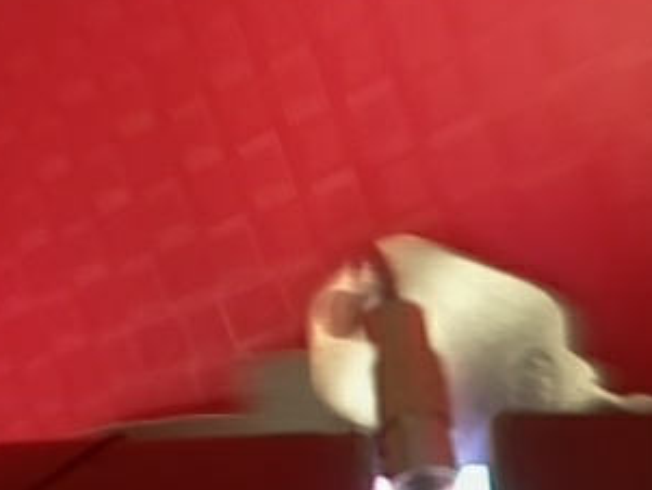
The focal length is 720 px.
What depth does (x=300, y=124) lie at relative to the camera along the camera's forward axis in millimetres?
94

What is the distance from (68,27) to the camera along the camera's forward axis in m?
0.11

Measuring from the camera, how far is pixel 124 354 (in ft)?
0.36

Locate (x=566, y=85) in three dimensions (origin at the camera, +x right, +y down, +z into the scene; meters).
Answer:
(0.028, -0.018, 0.080)

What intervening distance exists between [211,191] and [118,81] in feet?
0.07

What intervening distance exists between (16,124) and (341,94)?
5.3cm

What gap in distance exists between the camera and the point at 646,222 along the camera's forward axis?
0.257ft

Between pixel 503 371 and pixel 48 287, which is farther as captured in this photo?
pixel 48 287

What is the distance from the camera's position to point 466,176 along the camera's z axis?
0.281 ft

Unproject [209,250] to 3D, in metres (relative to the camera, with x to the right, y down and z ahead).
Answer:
(-0.016, 0.001, 0.101)

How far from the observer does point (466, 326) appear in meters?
0.08

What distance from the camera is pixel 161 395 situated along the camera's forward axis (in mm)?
108

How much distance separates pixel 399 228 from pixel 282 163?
0.02m

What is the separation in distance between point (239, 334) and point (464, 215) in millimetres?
36

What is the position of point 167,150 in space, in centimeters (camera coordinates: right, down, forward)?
(-2.2, -1.3, 10.2)

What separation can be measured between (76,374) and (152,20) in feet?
0.18

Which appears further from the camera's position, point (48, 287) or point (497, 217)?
point (48, 287)

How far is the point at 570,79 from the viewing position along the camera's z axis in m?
0.08

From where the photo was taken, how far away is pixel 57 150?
0.11 m

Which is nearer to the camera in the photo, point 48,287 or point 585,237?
point 585,237

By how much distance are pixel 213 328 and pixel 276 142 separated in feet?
0.09
